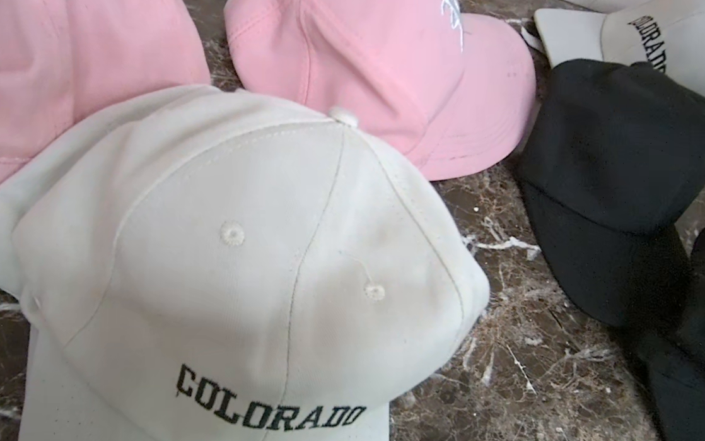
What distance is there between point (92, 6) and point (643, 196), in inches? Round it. 15 in.
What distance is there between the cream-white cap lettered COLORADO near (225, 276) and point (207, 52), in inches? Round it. 8 in.
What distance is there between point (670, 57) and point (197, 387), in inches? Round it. 20 in.
